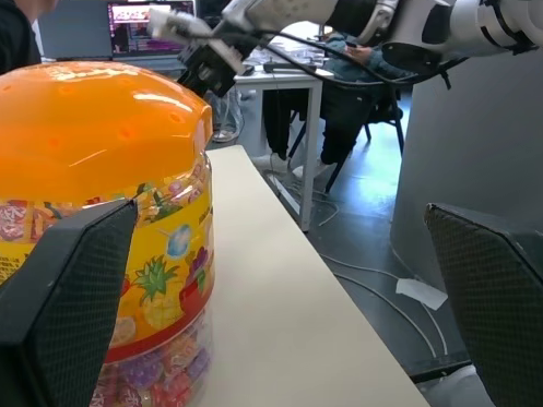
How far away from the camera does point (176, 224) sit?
21.0cm

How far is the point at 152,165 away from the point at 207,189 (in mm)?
39

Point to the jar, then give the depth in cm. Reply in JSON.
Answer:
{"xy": [71, 195], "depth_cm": 18.3}

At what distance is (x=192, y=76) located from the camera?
0.444 meters

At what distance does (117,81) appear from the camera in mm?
202

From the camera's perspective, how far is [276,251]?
0.462 metres

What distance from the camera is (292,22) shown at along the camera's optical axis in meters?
0.419

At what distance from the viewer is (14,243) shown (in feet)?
0.649

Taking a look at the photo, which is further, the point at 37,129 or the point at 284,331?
the point at 284,331

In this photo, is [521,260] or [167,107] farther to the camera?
[167,107]

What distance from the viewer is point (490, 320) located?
8.0 centimetres

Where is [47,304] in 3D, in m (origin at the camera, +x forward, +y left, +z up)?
(0.060, 0.032, -0.014)

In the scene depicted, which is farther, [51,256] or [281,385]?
[281,385]

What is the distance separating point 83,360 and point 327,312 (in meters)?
0.326

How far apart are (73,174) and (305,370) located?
224 mm

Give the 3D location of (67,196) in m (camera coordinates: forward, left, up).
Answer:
(0.184, 0.089, 0.003)

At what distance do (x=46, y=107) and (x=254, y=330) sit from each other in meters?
0.240

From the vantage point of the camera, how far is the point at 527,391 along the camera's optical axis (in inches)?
2.78
